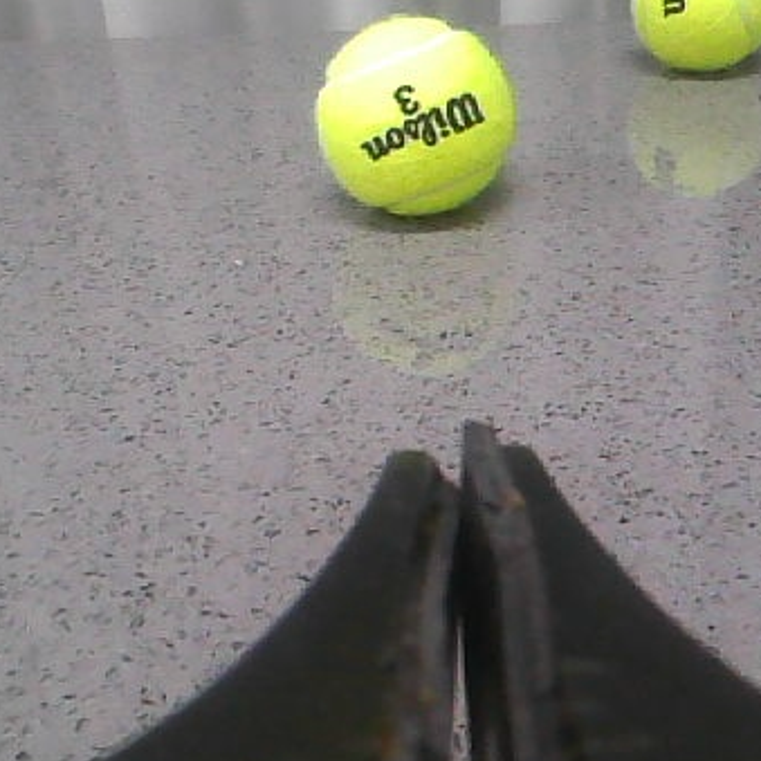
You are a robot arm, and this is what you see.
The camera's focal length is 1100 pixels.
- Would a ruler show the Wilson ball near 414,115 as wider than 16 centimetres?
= no
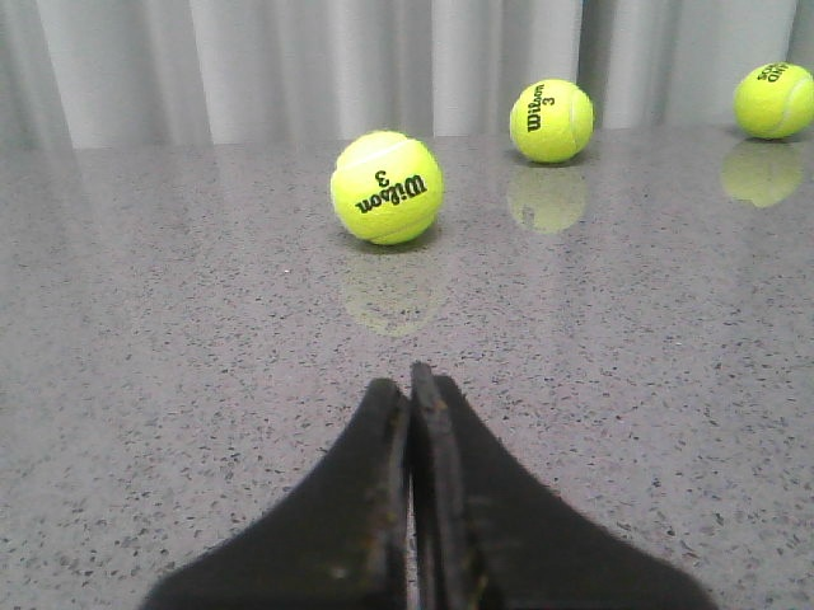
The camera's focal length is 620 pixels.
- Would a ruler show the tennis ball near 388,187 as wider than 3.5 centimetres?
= yes
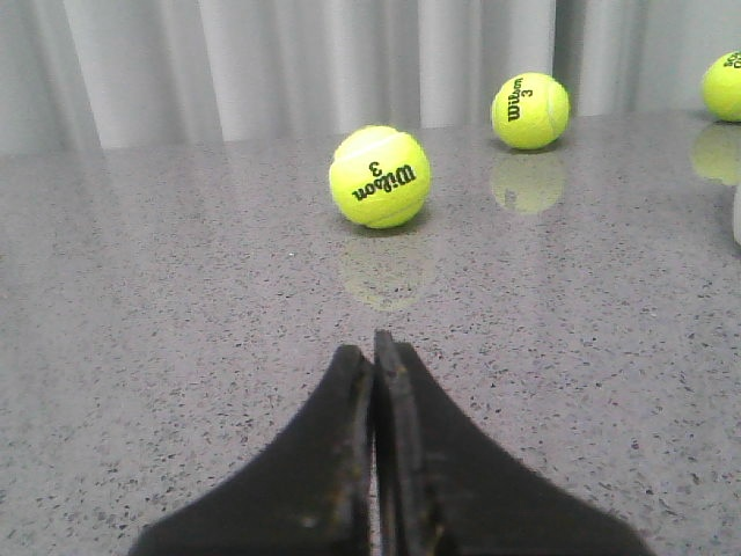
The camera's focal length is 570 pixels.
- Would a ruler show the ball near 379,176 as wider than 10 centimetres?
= no
